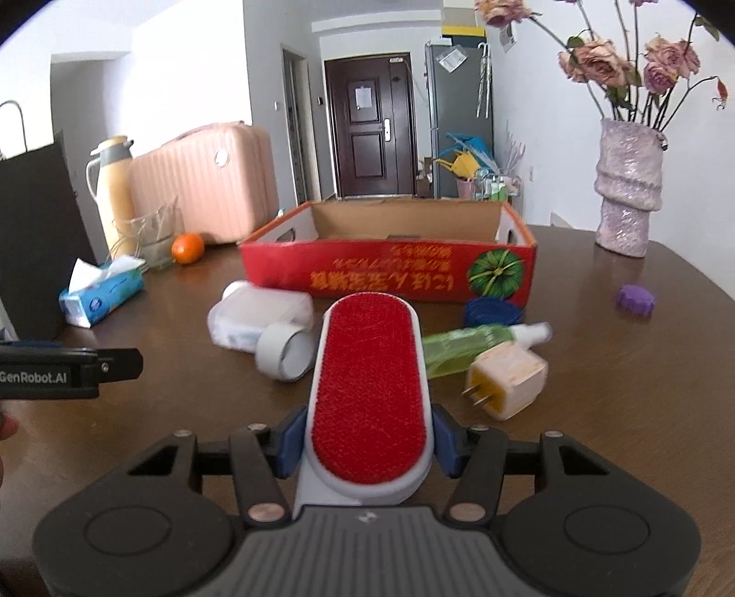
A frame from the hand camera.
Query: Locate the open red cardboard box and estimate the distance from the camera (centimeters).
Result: column 390, row 273, 35 cm
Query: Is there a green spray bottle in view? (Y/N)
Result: Y.
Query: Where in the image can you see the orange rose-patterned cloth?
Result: Orange rose-patterned cloth not visible.
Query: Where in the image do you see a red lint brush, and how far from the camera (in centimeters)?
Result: column 370, row 390, 13 cm
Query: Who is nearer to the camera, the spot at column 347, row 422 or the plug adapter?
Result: spot at column 347, row 422
